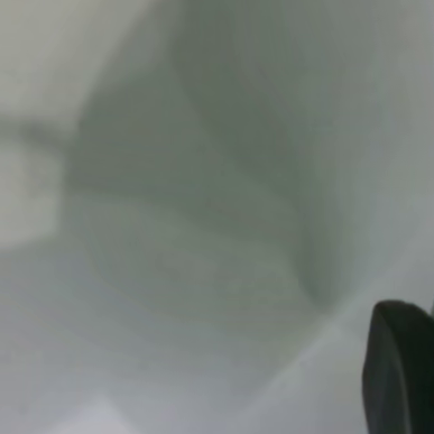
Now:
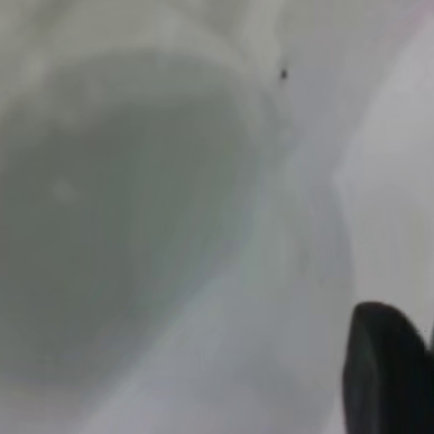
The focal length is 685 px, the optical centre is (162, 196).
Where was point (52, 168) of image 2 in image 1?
[233, 13]
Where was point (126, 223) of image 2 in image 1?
[302, 81]
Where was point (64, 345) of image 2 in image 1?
[231, 199]
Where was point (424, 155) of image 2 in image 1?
out of view
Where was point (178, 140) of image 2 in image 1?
out of view
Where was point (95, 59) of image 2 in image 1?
out of view
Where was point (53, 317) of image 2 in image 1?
[223, 169]
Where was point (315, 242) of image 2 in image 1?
out of view
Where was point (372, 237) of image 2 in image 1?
out of view
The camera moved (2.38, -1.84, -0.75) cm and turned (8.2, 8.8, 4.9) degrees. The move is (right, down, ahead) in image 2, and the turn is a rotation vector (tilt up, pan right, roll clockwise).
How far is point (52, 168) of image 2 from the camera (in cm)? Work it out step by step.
Same point in image 1: (233, 13)
Lens distortion: small
Without the rotation = (233, 13) rotated by (-8.2, -8.8, -4.9) degrees = (116, 114)
Shift in x = 116 − 52 = 64 px
Pixels from centre = 116 − 162 = -46 px
Depth = (focal length × move right − pixels from centre × move ahead) ÷ shift = (685 × 2.38 − (-46) × (-0.75)) ÷ 64 = (1630.3 − 34.5) ÷ 64 = 1595.8 ÷ 64 = 24.9 cm
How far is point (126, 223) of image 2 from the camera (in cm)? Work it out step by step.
Same point in image 1: (302, 81)
Lens distortion: small
Without the rotation = (302, 81) rotated by (-8.2, -8.8, -4.9) degrees = (188, 175)
Shift in x = 188 − 126 = 62 px
Pixels from centre = 188 − 162 = 26 px
Depth = (focal length × move right − pixels from centre × move ahead) ÷ shift = (685 × 2.38 − 26 × (-0.75)) ÷ 62 = (1630.3 − (-19.5)) ÷ 62 = 1649.8 ÷ 62 = 26.6 cm
